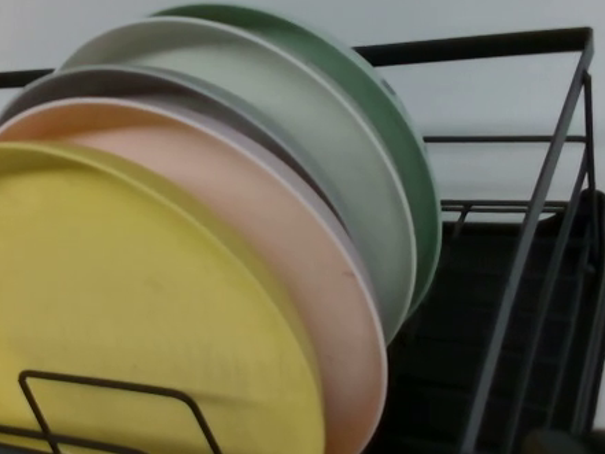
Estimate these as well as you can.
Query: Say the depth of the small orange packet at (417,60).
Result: Small orange packet not visible
